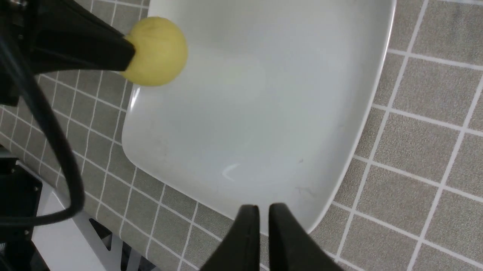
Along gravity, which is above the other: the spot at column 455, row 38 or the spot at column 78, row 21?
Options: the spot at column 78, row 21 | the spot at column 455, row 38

the spot at column 78, row 21

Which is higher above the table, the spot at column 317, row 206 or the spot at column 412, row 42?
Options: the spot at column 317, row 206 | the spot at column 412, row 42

the spot at column 317, row 206

